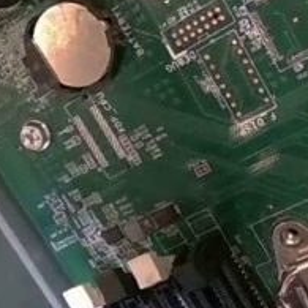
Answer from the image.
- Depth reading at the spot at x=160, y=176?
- The distance from the camera to the spot at x=160, y=176 is 6.3 inches.
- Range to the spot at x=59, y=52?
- The camera sees the spot at x=59, y=52 at a depth of 6.0 inches.
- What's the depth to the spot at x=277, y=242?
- The spot at x=277, y=242 appears at a camera distance of 6.0 inches.
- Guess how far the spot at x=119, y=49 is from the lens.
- The spot at x=119, y=49 has a depth from the camera of 5.9 inches.
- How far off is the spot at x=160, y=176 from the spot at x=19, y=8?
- The spot at x=19, y=8 and the spot at x=160, y=176 are 2.1 inches apart.
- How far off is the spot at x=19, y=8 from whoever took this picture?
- The spot at x=19, y=8 lies at roughly 6.2 inches from the camera.
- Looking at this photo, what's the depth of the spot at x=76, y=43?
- Judging by eye, the spot at x=76, y=43 is 5.9 inches from the camera.
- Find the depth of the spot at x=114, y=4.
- The estimated depth of the spot at x=114, y=4 from the camera is 5.9 inches.
